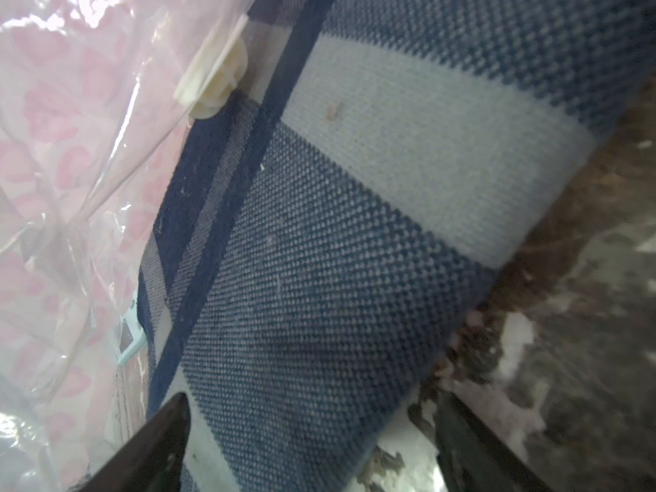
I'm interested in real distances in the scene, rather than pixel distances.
Q1. I'd like to know the distance between point [649, 373] and point [419, 91].
A1. 8.2 cm

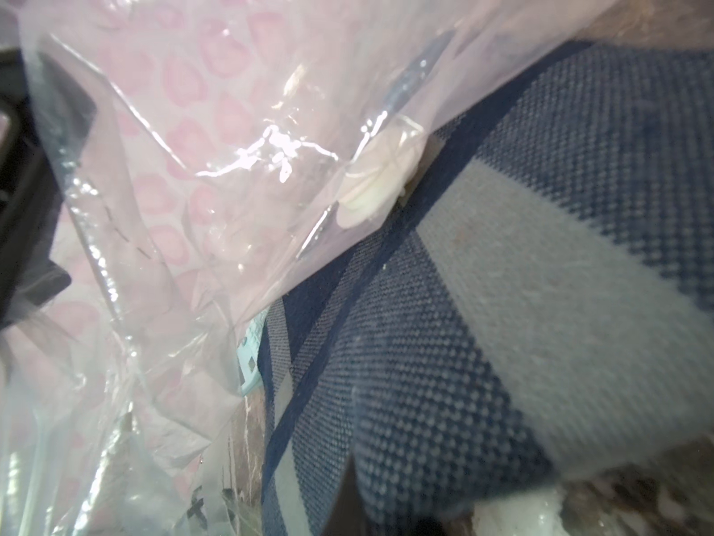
Q2. I'd like to know the distance between point [250, 115] and point [194, 104].
A2. 9.1 cm

